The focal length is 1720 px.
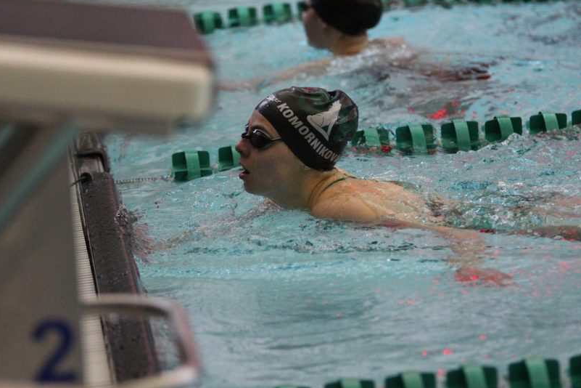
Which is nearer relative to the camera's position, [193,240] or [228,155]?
[193,240]

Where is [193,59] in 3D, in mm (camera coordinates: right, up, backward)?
(-95, 130, -1675)

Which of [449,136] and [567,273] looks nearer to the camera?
[567,273]

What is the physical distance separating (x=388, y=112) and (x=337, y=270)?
343 cm

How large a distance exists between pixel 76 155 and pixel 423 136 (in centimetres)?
158

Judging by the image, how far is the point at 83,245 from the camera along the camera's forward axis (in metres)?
5.27

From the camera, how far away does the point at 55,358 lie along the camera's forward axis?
2.05 meters

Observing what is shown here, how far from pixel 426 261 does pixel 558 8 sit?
7339 millimetres

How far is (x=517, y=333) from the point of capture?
14.6 feet

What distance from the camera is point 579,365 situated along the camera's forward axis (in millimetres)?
3977

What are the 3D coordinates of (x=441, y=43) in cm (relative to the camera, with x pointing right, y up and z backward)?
(99, 98, -1126)

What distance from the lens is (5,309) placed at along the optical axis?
1.95 meters

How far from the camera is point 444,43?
1126cm

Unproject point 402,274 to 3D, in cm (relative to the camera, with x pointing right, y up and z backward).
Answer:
(35, -25, -529)

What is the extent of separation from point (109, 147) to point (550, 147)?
249 cm

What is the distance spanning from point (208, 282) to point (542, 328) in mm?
1248

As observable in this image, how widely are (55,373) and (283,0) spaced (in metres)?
12.4

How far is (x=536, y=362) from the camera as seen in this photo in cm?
396

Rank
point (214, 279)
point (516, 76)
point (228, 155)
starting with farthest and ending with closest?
point (516, 76)
point (228, 155)
point (214, 279)

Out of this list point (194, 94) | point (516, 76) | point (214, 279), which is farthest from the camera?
point (516, 76)

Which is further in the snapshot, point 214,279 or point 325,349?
point 214,279

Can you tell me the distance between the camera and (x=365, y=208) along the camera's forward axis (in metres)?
5.56

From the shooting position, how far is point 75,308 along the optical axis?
2024 mm
